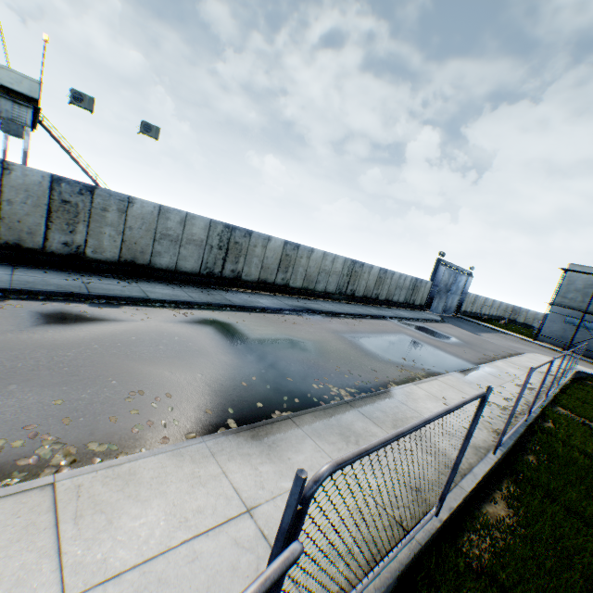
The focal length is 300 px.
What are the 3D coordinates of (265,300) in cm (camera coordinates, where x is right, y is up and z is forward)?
(-169, -23, 1612)

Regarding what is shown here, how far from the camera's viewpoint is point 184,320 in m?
10.4

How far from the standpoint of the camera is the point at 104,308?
945cm

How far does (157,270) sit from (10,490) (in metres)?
11.6

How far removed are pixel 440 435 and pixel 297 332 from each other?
6.88 meters

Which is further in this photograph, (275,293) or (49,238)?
(275,293)

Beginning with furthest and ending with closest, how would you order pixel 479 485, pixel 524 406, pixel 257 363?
pixel 524 406
pixel 257 363
pixel 479 485

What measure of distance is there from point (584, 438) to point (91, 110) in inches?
880

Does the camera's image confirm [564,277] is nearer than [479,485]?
No

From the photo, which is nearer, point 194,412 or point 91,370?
point 194,412

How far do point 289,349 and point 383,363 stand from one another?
158 inches

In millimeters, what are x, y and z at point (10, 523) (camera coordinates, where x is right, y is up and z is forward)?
(-2847, -2256, 2953)

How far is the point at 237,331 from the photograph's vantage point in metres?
10.8

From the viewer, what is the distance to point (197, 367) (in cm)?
742

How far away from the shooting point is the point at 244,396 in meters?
6.73

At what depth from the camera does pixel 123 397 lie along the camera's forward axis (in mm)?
5539

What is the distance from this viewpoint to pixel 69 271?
11.6 meters

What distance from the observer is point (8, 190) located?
9.95m

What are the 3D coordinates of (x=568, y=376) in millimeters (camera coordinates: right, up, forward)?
(17470, -5149, 19047)

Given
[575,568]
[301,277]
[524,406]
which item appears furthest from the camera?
[301,277]

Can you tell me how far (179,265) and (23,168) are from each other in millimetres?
6299

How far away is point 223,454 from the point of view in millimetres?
4598

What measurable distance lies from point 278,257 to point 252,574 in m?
16.0
